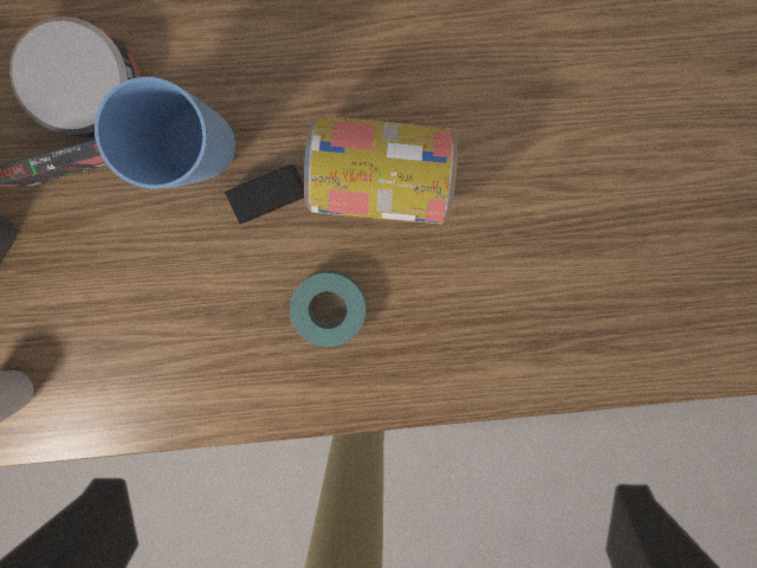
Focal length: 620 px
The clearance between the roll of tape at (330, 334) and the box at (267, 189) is 6 cm.
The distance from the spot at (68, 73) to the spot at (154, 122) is 7 cm.
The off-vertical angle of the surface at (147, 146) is 5°.
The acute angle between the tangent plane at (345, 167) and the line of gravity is 89°.
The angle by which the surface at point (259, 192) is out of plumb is 90°.
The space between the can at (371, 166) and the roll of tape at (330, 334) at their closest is 5 cm.
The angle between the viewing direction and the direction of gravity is 9°.
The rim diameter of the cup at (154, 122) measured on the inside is 7 cm.
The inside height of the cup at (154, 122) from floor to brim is 10 cm.
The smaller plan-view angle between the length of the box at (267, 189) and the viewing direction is 62°.
